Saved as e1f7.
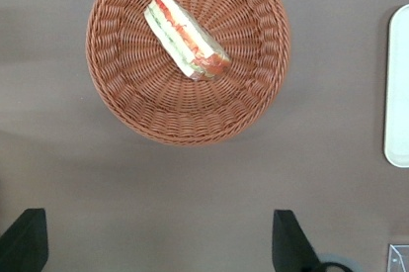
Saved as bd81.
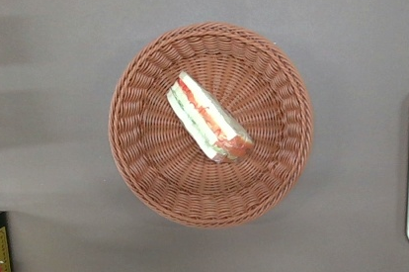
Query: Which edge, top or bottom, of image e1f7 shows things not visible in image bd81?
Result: bottom
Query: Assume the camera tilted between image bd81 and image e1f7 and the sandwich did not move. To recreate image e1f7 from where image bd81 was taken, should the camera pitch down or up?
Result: down
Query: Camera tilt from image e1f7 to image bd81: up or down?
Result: up
